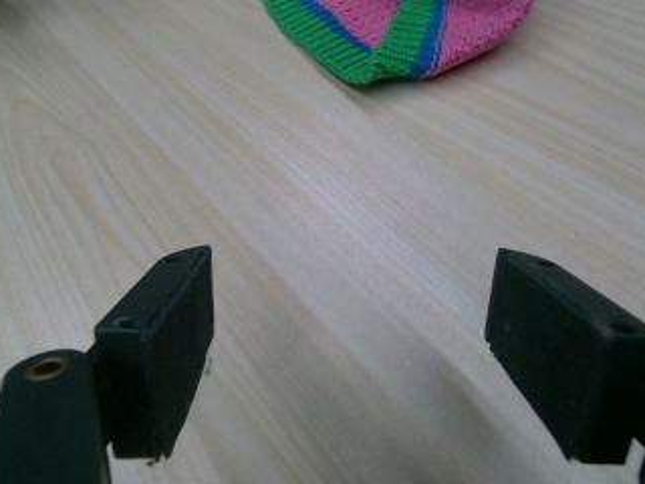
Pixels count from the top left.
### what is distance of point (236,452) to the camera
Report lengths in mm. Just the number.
117

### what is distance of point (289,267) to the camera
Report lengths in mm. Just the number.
145

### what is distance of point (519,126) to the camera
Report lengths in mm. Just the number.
166

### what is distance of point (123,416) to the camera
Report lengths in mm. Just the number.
67

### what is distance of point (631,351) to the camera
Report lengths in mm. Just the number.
66

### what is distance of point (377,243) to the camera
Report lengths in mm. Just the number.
146

